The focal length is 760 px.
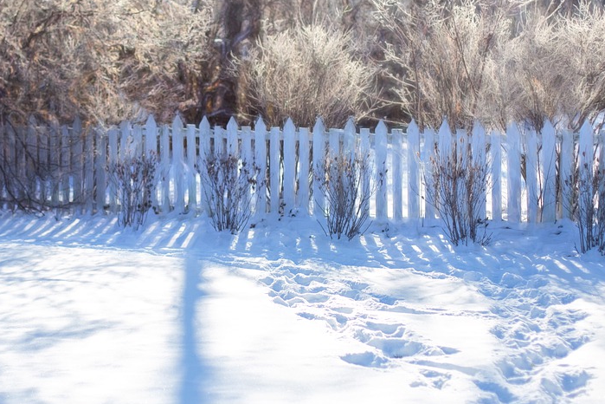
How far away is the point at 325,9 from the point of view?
18.5m

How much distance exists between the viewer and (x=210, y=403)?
141 inches

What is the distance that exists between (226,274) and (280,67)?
5.05 m

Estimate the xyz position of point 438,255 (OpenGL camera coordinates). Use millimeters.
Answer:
(1178, -460, -6925)

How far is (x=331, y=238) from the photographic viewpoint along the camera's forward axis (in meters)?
7.44

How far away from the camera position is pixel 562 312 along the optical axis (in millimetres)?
5197

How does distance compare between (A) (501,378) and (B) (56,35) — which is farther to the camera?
(B) (56,35)

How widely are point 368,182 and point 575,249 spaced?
192 cm

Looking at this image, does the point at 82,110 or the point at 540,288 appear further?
the point at 82,110

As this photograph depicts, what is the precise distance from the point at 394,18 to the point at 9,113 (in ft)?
28.3

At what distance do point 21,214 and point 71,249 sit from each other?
6.70ft

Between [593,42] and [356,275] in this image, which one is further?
[593,42]

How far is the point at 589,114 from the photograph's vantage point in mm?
10337

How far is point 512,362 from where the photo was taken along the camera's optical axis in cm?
428

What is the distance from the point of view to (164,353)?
421cm

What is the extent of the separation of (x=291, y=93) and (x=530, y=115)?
304 centimetres

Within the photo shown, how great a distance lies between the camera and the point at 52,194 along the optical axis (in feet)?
28.5

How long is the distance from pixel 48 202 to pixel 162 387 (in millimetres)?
5566

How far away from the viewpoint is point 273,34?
628 inches

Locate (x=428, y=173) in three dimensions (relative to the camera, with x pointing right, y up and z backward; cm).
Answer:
(125, 29, -786)

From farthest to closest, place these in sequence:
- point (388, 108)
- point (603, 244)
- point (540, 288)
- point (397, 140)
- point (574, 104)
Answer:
point (388, 108) → point (574, 104) → point (397, 140) → point (603, 244) → point (540, 288)

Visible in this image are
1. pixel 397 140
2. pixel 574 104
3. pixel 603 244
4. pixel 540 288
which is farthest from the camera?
pixel 574 104

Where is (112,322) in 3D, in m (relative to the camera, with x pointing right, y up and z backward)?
(-1.19, -0.75, -4.72)
